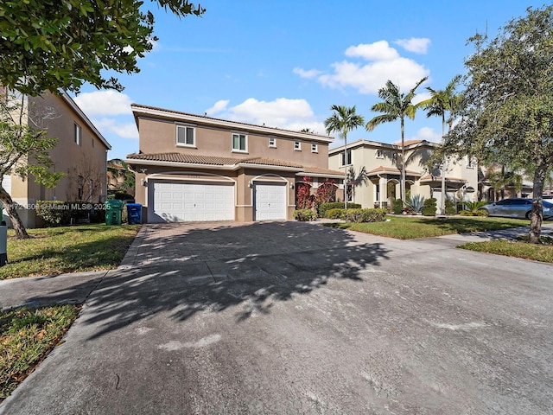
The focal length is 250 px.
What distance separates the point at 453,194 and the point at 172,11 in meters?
30.0

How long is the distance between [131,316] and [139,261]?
10.4 ft

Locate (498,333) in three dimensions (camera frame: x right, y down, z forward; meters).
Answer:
(2.74, 1.55, 3.13)

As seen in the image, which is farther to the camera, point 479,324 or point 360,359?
point 479,324

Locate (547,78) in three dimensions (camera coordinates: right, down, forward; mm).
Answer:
(7372, -3516, 6922)

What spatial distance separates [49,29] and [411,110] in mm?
23932

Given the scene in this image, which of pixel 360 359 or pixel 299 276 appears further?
pixel 299 276

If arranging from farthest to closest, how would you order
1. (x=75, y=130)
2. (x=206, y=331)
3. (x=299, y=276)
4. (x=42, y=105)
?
(x=75, y=130) → (x=42, y=105) → (x=299, y=276) → (x=206, y=331)

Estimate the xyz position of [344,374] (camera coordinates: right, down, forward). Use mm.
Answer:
(628, 1547, 2354)

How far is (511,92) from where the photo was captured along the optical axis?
25.6ft

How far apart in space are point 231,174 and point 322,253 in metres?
10.8

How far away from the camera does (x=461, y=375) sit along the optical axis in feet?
7.78

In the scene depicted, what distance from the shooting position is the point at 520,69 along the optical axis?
762cm

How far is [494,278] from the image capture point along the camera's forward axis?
5301 millimetres

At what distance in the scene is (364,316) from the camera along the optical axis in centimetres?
352

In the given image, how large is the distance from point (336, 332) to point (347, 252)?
4.57 meters

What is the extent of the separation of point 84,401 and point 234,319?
1673 millimetres

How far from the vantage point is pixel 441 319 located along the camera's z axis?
348 cm

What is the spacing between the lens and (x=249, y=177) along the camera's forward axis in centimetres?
1584

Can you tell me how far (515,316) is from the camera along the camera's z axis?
3.59 meters

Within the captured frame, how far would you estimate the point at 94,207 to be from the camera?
1558cm

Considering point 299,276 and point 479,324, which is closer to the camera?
point 479,324

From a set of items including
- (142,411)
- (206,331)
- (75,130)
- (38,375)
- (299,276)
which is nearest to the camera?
(142,411)
